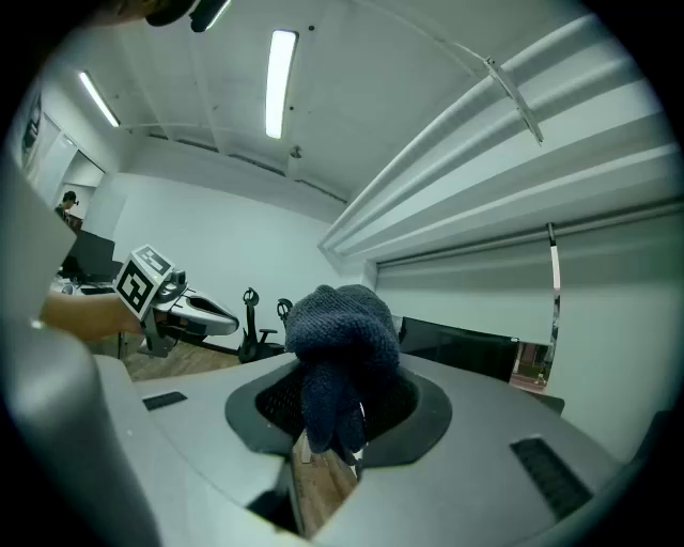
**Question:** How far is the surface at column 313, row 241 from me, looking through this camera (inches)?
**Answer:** around 109.4 inches

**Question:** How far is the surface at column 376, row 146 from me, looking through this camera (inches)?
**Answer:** around 72.7 inches

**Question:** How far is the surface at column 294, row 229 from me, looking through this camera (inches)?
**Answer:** around 105.6 inches

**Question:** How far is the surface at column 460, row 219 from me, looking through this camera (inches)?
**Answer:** around 36.8 inches

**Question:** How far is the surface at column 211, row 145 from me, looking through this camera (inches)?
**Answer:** around 82.4 inches

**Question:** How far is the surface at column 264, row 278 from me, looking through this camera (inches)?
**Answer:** around 94.2 inches

